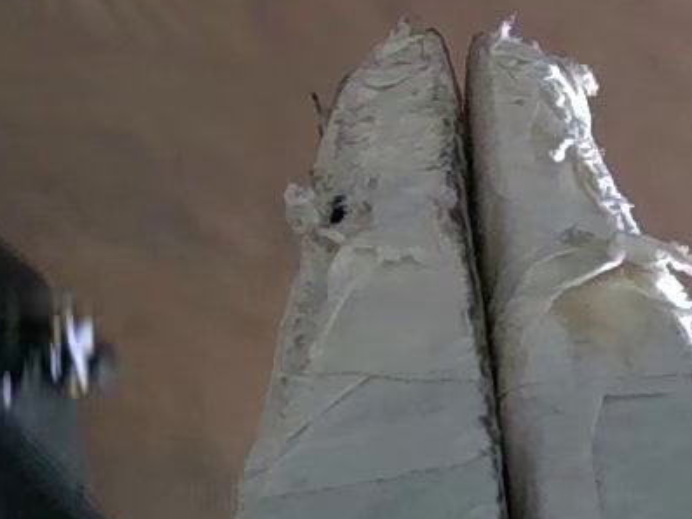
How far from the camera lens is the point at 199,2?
23.78 inches

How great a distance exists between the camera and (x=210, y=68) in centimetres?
61.7

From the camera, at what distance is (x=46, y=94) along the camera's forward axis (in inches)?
24.22

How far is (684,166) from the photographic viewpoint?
26.07 inches

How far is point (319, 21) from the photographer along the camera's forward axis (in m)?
0.613

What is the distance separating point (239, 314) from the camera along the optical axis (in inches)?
26.42

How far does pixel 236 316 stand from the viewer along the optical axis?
0.671 m
